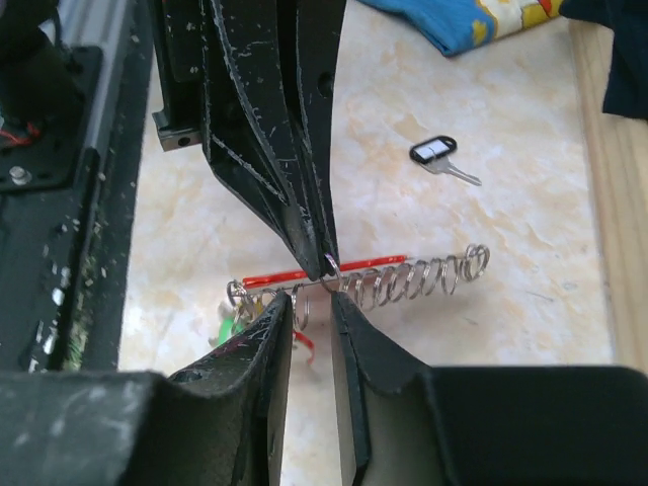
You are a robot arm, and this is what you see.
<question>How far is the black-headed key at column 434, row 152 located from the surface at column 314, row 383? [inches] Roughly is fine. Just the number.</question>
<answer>9</answer>
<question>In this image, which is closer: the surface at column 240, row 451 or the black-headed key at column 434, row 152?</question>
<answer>surface at column 240, row 451</answer>
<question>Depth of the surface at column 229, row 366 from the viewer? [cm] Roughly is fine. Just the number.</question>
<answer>8</answer>
